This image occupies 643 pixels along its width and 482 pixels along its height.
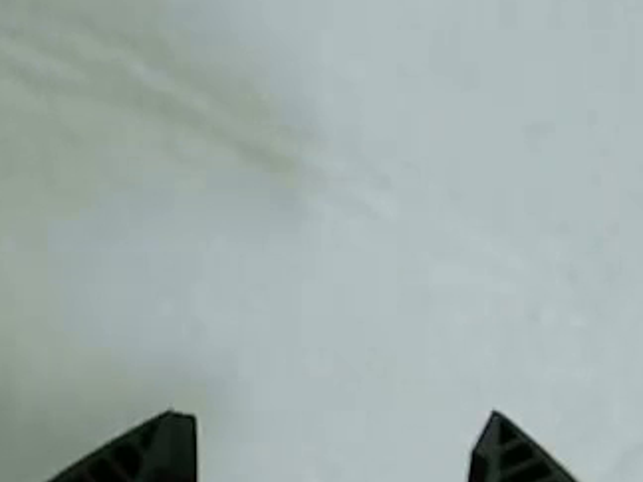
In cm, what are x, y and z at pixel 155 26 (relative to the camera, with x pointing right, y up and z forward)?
(-3.0, 3.9, 16.6)

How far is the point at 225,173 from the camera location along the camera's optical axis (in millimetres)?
169

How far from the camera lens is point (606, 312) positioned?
170 millimetres

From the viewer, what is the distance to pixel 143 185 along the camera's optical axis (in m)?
0.169

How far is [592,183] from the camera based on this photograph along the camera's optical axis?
0.168 meters

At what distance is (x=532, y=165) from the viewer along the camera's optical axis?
6.59 inches

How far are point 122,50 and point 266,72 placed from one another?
27 millimetres

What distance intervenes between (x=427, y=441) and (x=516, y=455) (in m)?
0.055

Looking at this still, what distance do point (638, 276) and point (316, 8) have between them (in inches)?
2.98

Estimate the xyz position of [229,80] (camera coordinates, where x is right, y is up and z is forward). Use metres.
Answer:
(-0.017, 0.029, 0.167)

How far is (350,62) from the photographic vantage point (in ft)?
0.545

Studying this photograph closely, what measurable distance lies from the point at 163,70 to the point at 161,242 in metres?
0.032

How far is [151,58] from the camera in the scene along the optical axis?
0.547 ft

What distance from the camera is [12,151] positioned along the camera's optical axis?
0.169m

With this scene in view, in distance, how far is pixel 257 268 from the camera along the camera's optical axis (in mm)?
171

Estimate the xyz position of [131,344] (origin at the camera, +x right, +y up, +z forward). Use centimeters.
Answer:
(-3.7, -2.0, 17.3)
